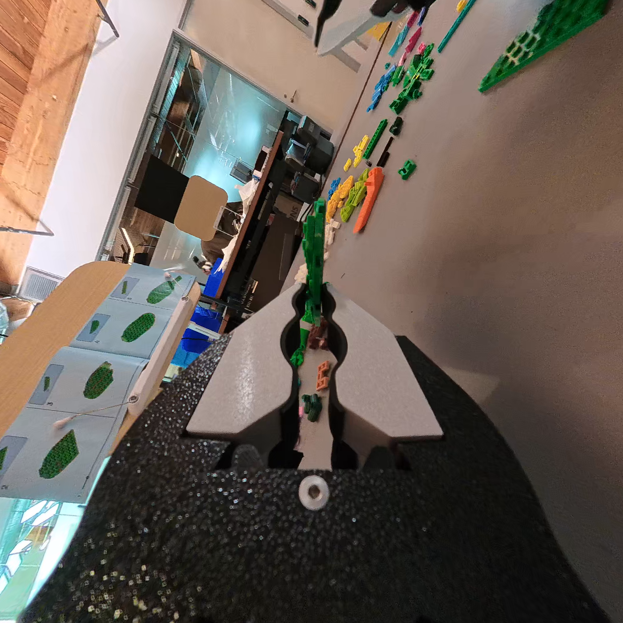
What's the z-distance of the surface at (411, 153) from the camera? 24.1 cm
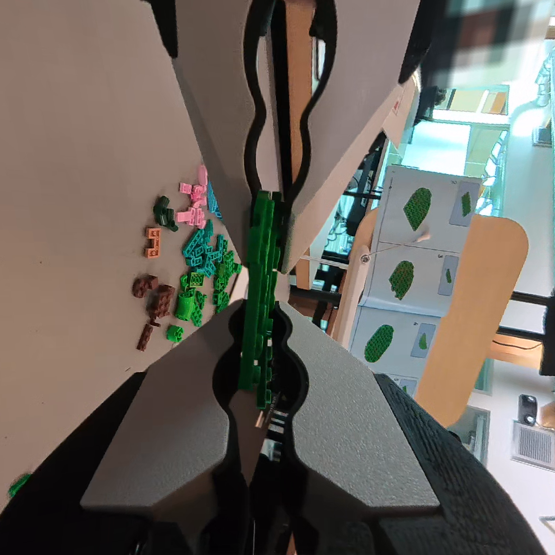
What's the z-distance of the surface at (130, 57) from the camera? 25.8 cm
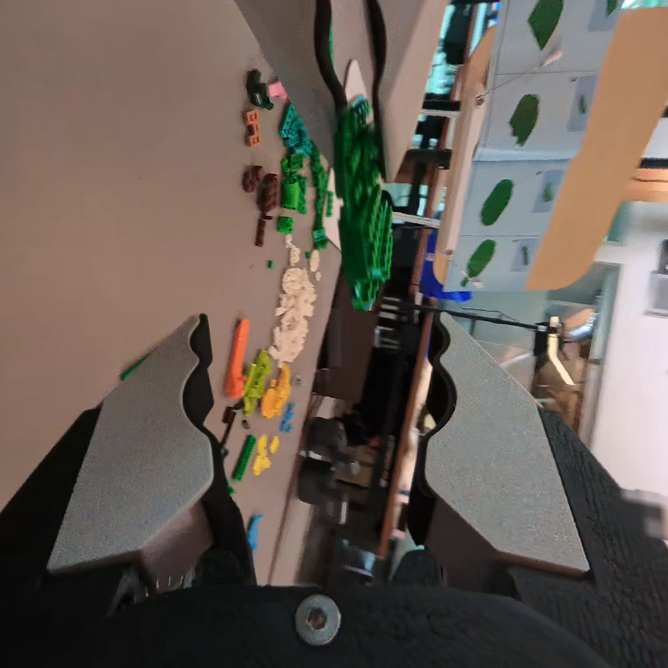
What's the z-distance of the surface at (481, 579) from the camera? 6.4 cm
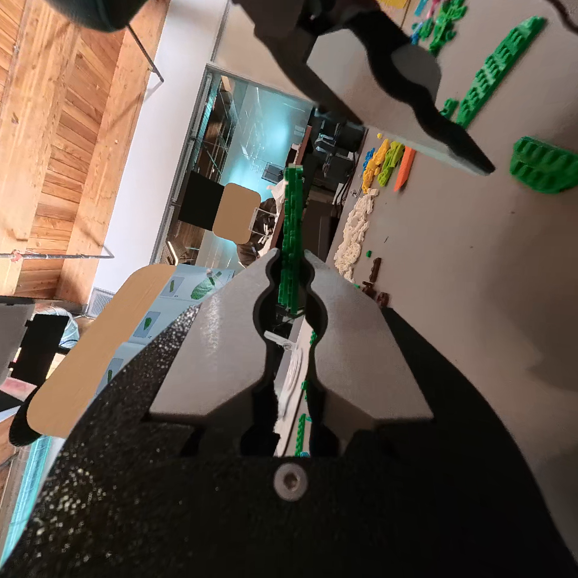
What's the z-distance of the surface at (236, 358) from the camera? 7.8 cm
